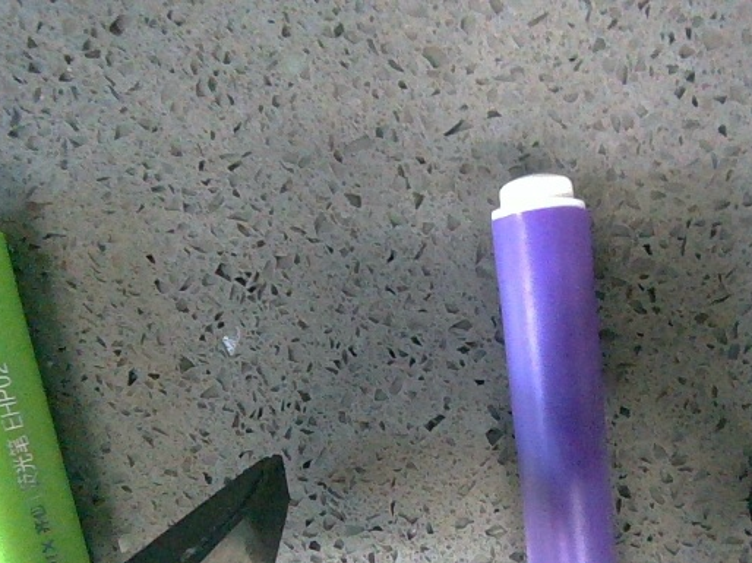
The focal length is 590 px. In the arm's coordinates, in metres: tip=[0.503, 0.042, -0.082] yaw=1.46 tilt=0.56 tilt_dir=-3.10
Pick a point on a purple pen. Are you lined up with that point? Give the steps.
Purple pen: at (542, 230)
Spot straight below the gripper: (513, 482)
Offset right in the image ≈ 0.003 m
Offset up in the image ≈ 0.041 m
Image right, in the arm's axes = (cos(yaw), sin(yaw)) = (cos(1.46), sin(1.46)) = (0.111, 0.994)
Image up, in the arm's axes = (-sin(yaw), cos(yaw)) = (-0.994, 0.111)
Move = offset right * image right + offset up * image up = 0.003 * (0.111, 0.994) + 0.041 * (-0.994, 0.111) = (-0.040, 0.008) m
Target = tip + move = (0.503, 0.042) + (-0.040, 0.008) = (0.463, 0.050) m
Length of the move = sqrt((-0.040)^2 + 0.008^2) = 0.041 m
Lined up (within 0.02 m)? 0.041 >= 0.02, so no
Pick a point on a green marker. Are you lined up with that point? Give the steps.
Green marker: at (41, 554)
Spot straight below the gripper: (513, 482)
Offset right in the image ≈ -0.083 m
Offset up in the image ≈ -0.015 m
Image right, in the arm's axes = (cos(yaw), sin(yaw)) = (cos(1.46), sin(1.46)) = (0.111, 0.994)
Image up, in the arm's axes = (-sin(yaw), cos(yaw)) = (-0.994, 0.111)
Move = offset right * image right + offset up * image up = -0.083 * (0.111, 0.994) + (-0.015) * (-0.994, 0.111) = (0.006, -0.084) m
Target = tip + move = (0.503, 0.042) + (0.006, -0.084) = (0.509, -0.042) m
Length of the move = sqrt(0.006^2 + (-0.084)^2) = 0.084 m
Lined up (within 0.02 m)? 0.084 >= 0.02, so no
